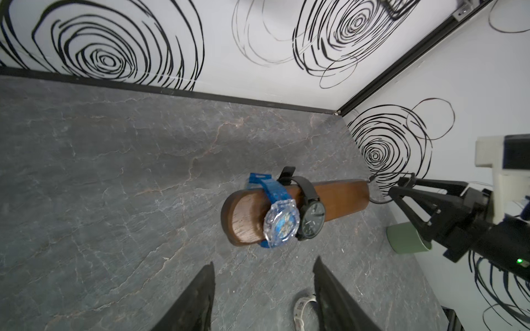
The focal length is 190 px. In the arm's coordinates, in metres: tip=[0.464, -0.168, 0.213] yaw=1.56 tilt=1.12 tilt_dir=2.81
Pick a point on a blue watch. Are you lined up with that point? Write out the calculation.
Blue watch: pixel (282, 217)
Spot straight below the gripper: (179, 283)
Error right in the picture ~ 0.045 m
Error up in the picture ~ 0.043 m
Picture right, in the arm's axes = (cos(yaw), sin(yaw)) = (cos(1.56), sin(1.56)) = (0.011, 1.000)
Picture up, in the arm's axes = (-sin(yaw), cos(yaw)) = (-1.000, 0.011)
Move = error right * picture right + error up * picture up = 0.045 * (0.011, 1.000) + 0.043 * (-1.000, 0.011) = (-0.043, 0.045) m
Target = tip + move = (0.464, -0.168) + (-0.043, 0.045) = (0.421, -0.123) m
Length of the move = sqrt((-0.043)**2 + 0.045**2) = 0.062 m
Lined up (within 0.02 m)? 0.062 >= 0.02, so no
